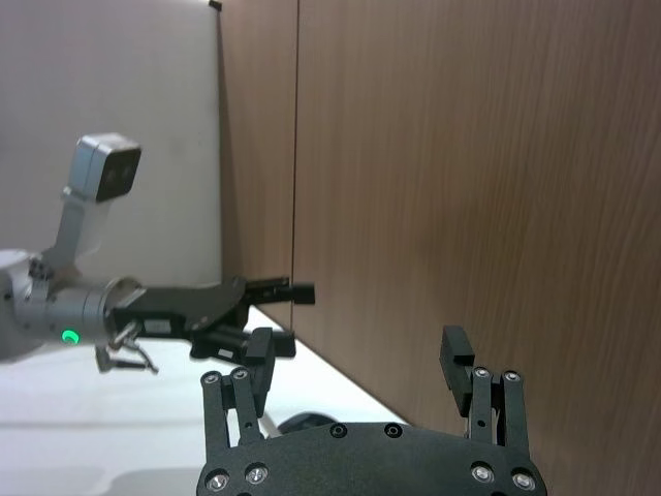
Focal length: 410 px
The 3D distance between the point at (124, 293) and the point at (82, 184) comes to 94 mm.
Of the point at (82, 184) and the point at (540, 360), the more remote from the camera is the point at (540, 360).
Of the point at (124, 293) and the point at (23, 76), the one with the larger depth is the point at (23, 76).
